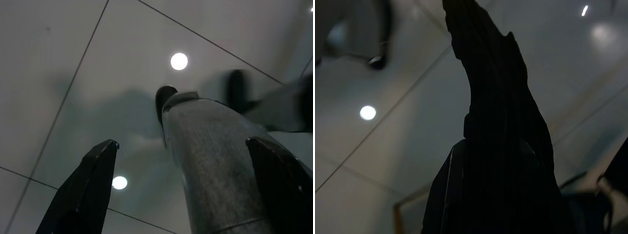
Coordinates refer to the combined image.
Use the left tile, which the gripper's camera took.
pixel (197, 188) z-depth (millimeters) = 122
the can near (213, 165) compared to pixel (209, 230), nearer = pixel (209, 230)
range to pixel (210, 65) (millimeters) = 630
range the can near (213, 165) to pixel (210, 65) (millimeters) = 548
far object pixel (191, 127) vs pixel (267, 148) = pixel (191, 127)
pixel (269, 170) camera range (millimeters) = 87
